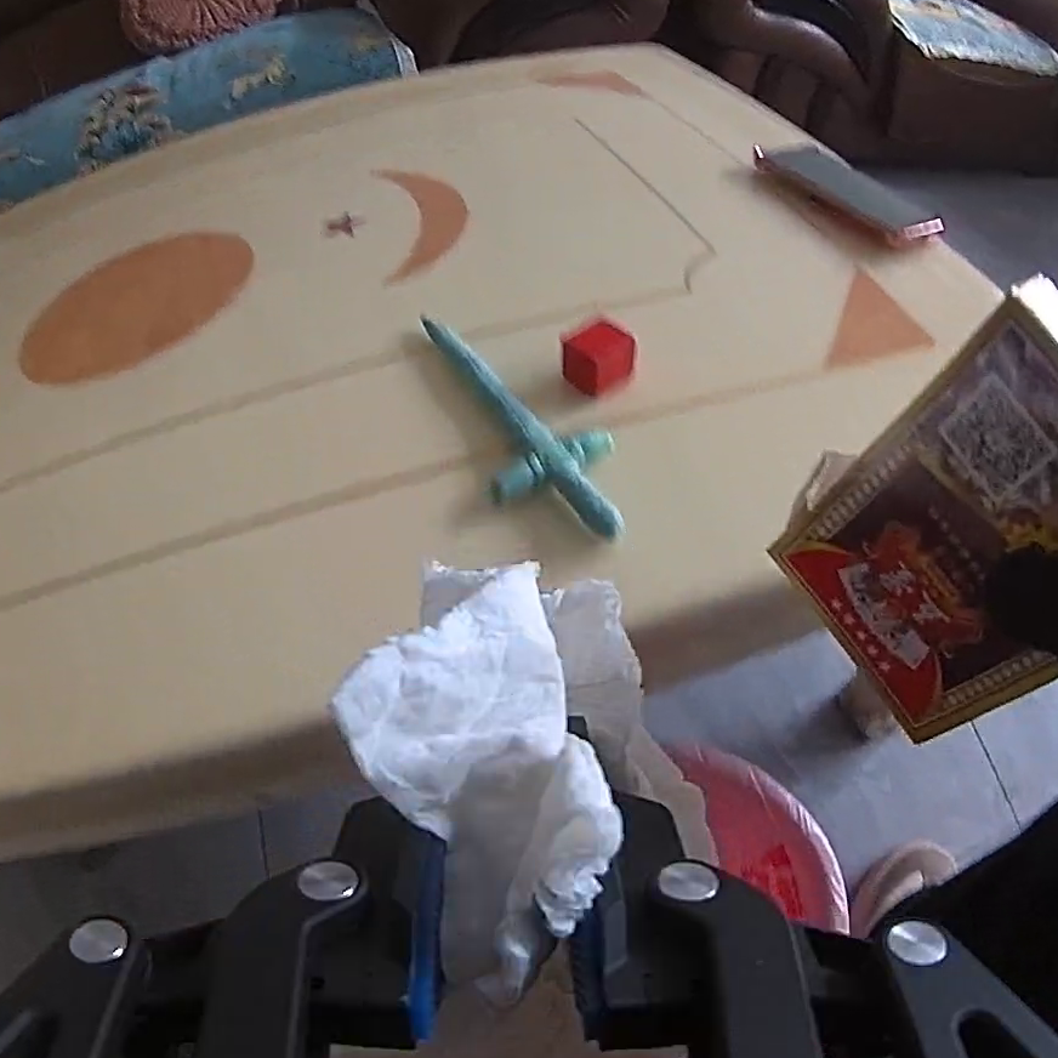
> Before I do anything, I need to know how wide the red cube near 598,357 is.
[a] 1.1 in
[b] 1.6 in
b
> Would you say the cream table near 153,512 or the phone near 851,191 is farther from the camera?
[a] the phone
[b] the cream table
a
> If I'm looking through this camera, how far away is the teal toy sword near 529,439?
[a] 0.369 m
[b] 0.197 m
a
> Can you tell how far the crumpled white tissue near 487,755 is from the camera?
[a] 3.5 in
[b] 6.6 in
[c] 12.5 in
a
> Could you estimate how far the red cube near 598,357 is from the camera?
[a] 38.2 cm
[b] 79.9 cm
a
